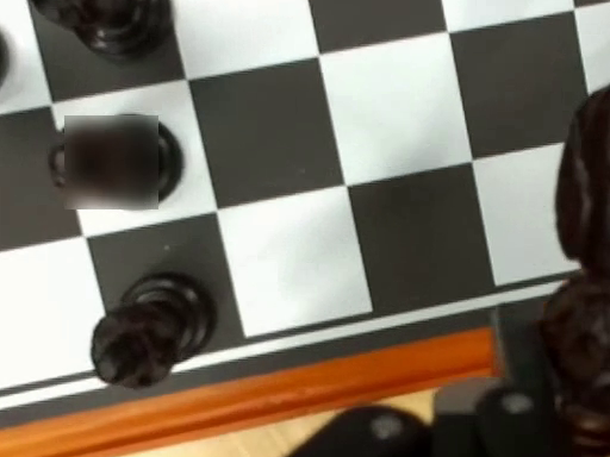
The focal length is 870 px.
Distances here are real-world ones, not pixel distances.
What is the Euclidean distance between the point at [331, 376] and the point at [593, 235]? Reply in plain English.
Roughly 13.9 cm.

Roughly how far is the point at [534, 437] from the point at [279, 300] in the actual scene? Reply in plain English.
The distance is about 16.4 cm.

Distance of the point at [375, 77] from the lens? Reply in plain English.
Approximately 26.7 cm.

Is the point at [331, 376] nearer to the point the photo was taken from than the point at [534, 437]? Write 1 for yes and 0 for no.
0

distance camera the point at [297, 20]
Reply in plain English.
The depth is 26.7 cm.

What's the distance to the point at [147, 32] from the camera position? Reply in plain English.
About 25.9 cm from the camera.

